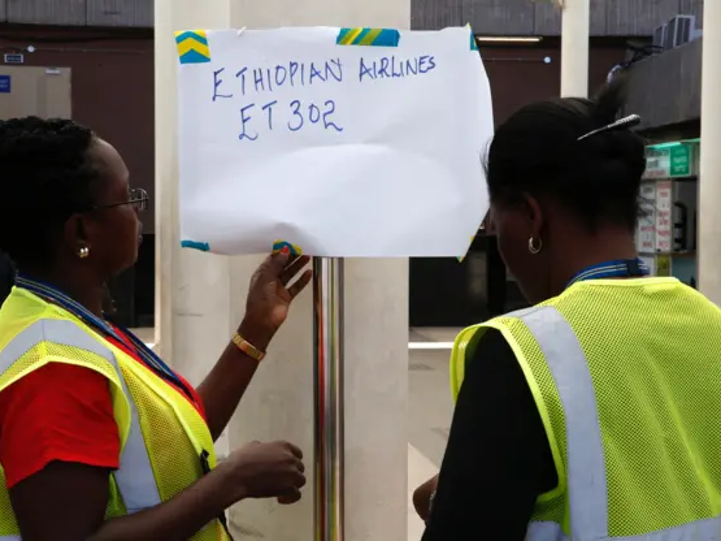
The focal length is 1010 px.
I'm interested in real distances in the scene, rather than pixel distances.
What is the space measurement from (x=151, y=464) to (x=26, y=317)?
0.94 ft

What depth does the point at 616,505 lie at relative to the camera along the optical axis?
1253 mm

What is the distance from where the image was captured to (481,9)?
40.2 feet

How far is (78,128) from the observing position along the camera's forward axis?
157 cm

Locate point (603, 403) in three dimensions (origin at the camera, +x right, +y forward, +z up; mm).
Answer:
(297, 1238, -163)

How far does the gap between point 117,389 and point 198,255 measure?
11.5 ft

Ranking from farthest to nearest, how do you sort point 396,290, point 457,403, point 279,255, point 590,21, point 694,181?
point 590,21, point 694,181, point 396,290, point 279,255, point 457,403

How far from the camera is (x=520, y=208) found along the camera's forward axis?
1346mm

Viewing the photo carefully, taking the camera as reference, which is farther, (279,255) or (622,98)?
(279,255)

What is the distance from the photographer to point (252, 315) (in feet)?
6.81

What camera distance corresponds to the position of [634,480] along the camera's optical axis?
1.27 meters

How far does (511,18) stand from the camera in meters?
12.3

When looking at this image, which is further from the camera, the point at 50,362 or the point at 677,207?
the point at 677,207

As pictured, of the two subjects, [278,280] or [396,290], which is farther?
[396,290]

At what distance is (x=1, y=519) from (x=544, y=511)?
30.4 inches

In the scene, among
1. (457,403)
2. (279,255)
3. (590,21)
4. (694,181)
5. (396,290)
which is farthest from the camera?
(590,21)

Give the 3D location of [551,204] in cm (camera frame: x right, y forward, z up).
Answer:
(25, 132, 9)

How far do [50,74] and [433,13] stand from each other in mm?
4729

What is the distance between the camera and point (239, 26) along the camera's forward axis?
2368mm

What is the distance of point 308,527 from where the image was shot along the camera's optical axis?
244 centimetres

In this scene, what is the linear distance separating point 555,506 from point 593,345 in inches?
8.0

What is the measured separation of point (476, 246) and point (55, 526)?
1077 cm

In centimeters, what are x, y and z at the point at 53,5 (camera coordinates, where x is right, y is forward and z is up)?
(-356, 1171, 307)
